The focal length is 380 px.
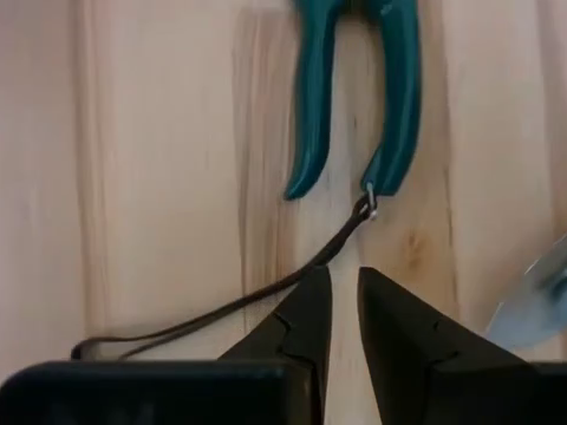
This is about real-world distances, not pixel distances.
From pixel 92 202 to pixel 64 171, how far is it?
0.053ft

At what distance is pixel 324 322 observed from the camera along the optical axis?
7.6cm

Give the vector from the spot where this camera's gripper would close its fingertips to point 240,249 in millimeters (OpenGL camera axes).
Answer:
(-35, 5, -50)

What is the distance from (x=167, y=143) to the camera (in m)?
0.16

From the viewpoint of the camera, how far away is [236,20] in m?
0.17

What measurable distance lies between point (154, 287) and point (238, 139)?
6.9 centimetres

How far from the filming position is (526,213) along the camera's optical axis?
171 mm

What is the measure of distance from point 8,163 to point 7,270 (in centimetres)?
4.1

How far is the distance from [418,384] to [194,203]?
11.8 centimetres

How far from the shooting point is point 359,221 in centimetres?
15.9

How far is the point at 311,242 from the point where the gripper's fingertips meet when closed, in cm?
5.4

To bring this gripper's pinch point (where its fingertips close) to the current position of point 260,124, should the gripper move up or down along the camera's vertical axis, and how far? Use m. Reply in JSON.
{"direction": "up", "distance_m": 0.057}

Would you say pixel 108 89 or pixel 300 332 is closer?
pixel 300 332

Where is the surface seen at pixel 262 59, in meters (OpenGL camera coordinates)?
(-0.009, 0.066, -0.167)

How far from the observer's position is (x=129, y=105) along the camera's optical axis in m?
0.16

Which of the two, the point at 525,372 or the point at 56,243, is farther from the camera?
the point at 56,243

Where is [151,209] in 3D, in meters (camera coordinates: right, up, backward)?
(-0.052, 0.001, -0.157)

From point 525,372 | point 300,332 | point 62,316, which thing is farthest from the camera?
point 62,316

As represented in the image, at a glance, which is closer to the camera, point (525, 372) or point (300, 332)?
point (525, 372)

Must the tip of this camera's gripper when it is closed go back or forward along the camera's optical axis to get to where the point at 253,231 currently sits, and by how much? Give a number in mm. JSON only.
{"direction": "forward", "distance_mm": 51}

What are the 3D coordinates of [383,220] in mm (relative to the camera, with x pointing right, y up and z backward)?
(44, -3, -165)

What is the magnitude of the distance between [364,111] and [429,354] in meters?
0.13

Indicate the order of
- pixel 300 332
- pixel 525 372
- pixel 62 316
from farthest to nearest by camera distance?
pixel 62 316 > pixel 300 332 > pixel 525 372

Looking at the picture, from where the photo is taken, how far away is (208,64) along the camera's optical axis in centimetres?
16.4

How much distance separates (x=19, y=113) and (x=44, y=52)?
27mm

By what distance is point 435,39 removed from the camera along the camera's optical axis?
175 millimetres

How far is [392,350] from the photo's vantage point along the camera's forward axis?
0.239ft
